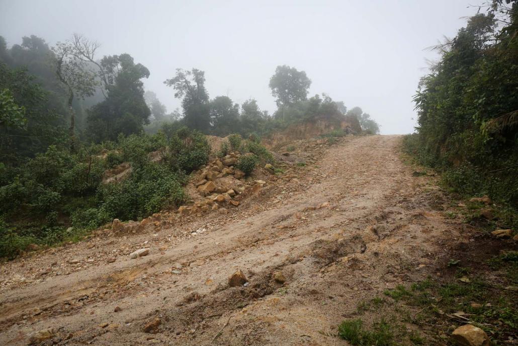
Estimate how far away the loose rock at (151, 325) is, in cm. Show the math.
Edge pixels: (143, 331), (161, 321)
Physical size ≈ 24.3 cm
Size in pixels = √((161 − 143)² + (331 − 321)²) = 21 px
Focal length ≈ 240 px
Depth = focal length × physical size ÷ size in pixels = 240 × 24.3 ÷ 21 = 277.7 cm
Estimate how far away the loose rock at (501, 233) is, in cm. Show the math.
Edge pixels: (491, 233), (511, 233)
Physical size ≈ 34.6 cm
Size in pixels = 511 − 491 = 20 px
Depth = focal length × physical size ÷ size in pixels = 240 × 34.6 ÷ 20 = 415.2 cm
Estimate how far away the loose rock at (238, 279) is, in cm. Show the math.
Edge pixels: (229, 287), (244, 274)
Physical size ≈ 29.4 cm
Size in pixels = √((244 − 229)² + (287 − 274)²) = 20 px
Depth = focal length × physical size ÷ size in pixels = 240 × 29.4 ÷ 20 = 352.8 cm
